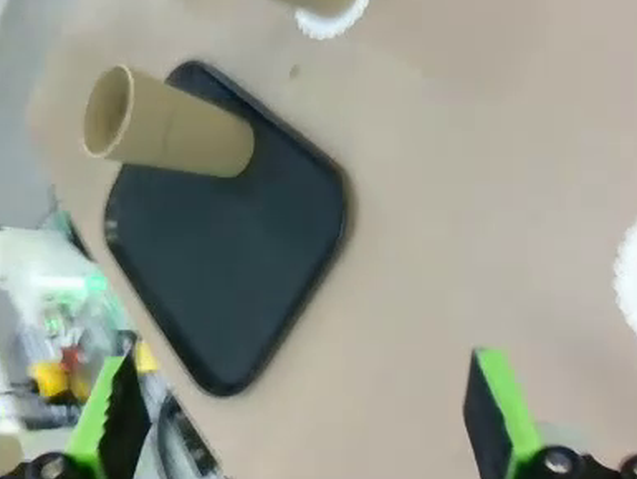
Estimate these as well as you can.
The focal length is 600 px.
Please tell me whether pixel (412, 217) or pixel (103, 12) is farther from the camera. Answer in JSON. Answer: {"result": "pixel (103, 12)"}
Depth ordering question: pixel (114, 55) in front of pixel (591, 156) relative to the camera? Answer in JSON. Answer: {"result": false}
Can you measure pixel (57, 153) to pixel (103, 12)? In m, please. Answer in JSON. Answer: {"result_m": 0.234}
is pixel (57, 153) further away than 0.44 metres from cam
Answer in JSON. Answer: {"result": true}
